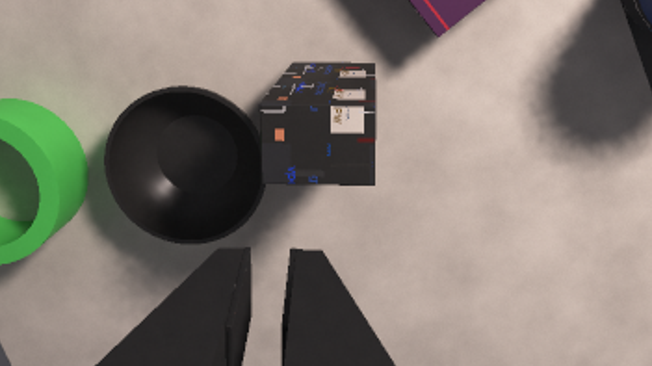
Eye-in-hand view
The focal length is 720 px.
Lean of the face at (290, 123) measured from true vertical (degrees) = 90
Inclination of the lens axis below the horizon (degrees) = 72
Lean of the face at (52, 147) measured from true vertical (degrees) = 1
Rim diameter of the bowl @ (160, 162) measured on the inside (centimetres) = 9.8
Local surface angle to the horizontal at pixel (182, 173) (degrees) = 0
